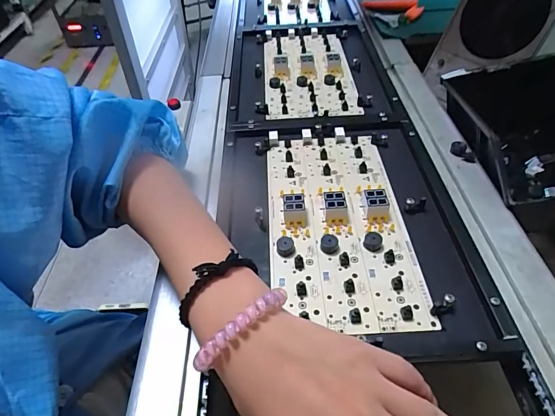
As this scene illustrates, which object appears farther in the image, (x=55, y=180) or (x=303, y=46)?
(x=303, y=46)

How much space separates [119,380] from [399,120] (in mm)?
451

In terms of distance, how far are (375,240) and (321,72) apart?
334mm

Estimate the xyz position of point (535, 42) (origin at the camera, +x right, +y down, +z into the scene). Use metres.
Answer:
(0.342, -0.220, 0.512)

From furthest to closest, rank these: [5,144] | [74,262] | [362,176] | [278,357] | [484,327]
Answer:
[74,262] > [362,176] > [484,327] > [5,144] > [278,357]

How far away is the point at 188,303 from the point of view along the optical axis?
23.4cm

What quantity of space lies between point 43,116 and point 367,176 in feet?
1.014

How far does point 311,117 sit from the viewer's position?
0.506m

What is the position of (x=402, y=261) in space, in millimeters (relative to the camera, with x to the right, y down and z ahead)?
(112, 48, 346)

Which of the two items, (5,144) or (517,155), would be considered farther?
(517,155)

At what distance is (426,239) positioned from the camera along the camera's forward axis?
361 mm

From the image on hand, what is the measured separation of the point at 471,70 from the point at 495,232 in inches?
10.81

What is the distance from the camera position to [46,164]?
250 millimetres

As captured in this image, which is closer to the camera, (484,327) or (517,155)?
(484,327)

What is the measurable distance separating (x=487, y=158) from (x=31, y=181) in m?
0.413

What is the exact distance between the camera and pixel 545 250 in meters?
0.475

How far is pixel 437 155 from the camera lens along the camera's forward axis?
0.439m

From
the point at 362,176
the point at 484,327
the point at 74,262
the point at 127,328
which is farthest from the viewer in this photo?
the point at 74,262

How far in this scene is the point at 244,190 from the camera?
17.51 inches

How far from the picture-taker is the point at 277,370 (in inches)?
8.28

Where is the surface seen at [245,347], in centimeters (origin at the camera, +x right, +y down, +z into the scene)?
(-1.8, 7.8, 21.6)

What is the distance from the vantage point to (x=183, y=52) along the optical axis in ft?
4.846

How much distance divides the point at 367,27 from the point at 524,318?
0.570 m
